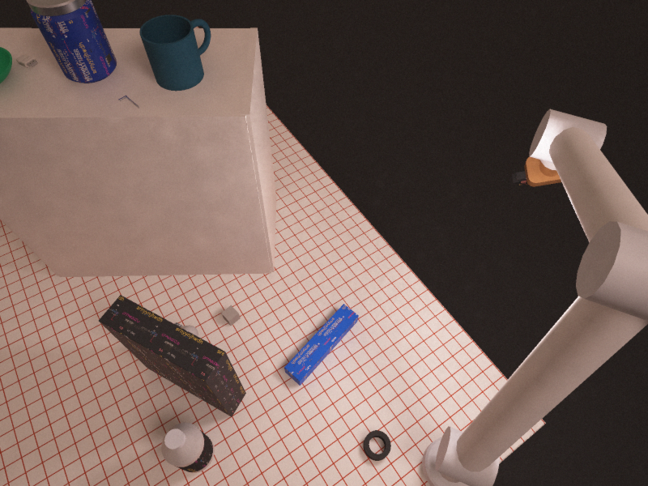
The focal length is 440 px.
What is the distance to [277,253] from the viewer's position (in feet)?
3.553

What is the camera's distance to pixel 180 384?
33.86 inches

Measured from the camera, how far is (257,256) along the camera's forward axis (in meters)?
0.985

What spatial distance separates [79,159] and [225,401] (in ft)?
1.578

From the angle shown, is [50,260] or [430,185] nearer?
[50,260]

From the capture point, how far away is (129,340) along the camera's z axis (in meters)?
0.717

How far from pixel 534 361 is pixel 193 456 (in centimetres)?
55.5

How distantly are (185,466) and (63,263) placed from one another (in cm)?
54.0

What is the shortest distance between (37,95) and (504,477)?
1556mm

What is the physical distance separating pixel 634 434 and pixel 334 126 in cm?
174.2

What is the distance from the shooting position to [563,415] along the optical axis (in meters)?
1.483

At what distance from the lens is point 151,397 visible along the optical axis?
2.927 feet

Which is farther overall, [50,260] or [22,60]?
[50,260]

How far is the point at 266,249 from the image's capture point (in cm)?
96.1

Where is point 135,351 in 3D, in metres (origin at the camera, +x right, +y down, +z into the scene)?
(-0.341, 0.197, 0.797)

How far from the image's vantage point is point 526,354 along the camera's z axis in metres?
1.597

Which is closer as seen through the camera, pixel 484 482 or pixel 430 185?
pixel 484 482

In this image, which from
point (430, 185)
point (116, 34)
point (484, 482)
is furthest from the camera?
point (430, 185)

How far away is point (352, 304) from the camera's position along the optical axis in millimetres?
1012

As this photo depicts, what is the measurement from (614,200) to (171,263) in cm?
85.2

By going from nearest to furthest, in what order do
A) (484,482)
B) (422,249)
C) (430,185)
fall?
1. (484,482)
2. (422,249)
3. (430,185)

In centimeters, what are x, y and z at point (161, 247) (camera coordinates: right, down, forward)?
(-34.8, 1.0, 94.2)

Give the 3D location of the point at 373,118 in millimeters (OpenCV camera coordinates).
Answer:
(256, -639, 2262)
